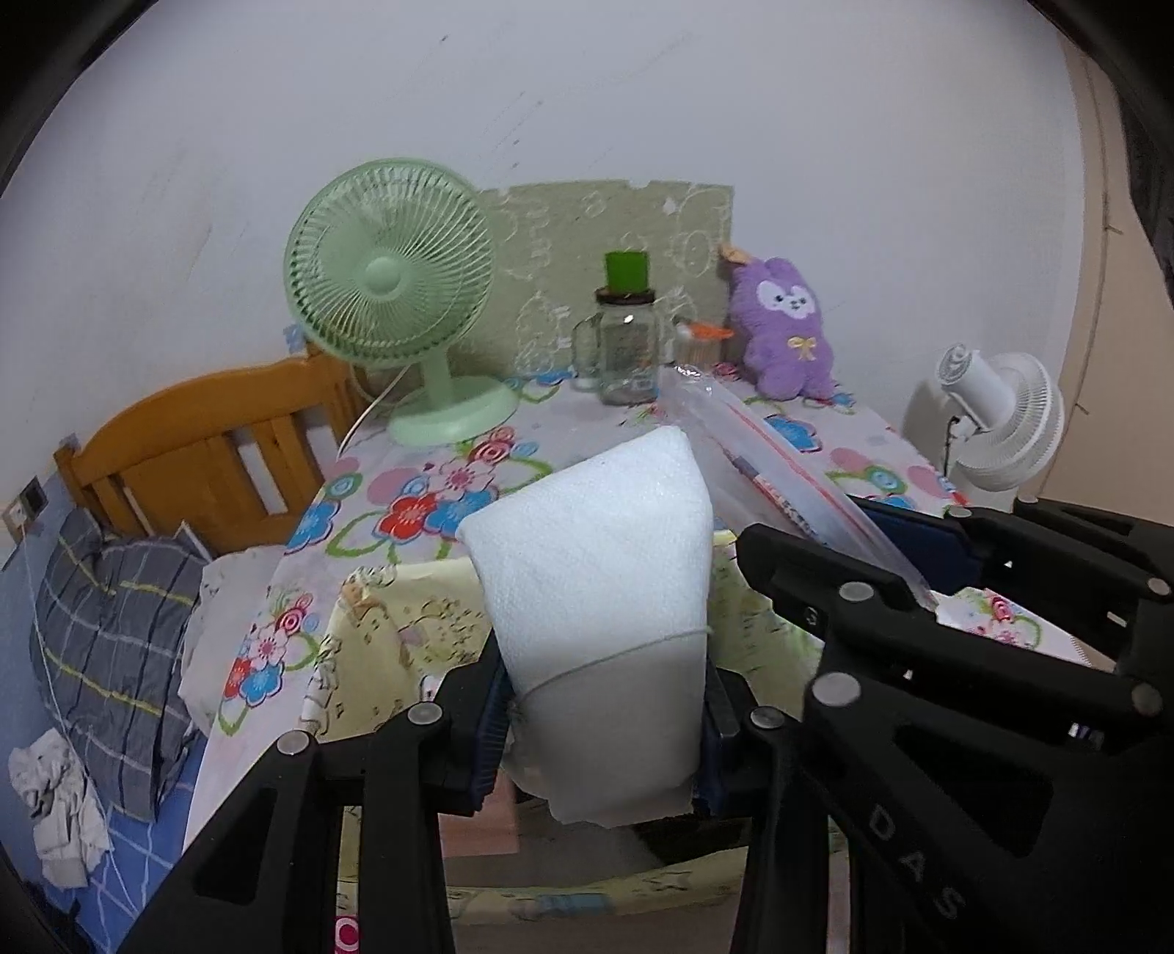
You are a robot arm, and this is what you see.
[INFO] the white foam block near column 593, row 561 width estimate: 4.5 centimeters
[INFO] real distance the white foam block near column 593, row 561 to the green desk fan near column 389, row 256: 37.5 centimeters
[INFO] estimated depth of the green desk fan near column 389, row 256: 32.4 centimeters
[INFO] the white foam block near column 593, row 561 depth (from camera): 9.7 centimeters
